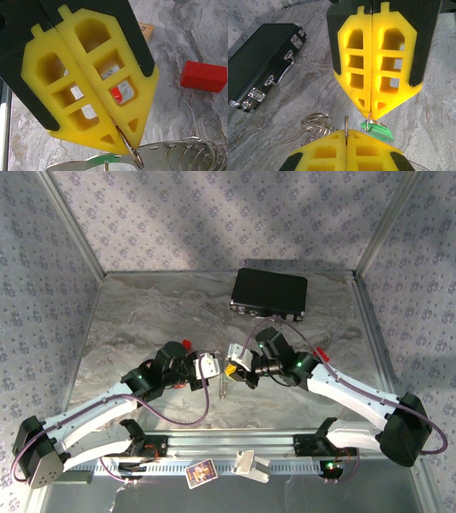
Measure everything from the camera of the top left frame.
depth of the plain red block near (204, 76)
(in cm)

30.8 centimetres

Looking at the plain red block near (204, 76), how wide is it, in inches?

1.6 inches

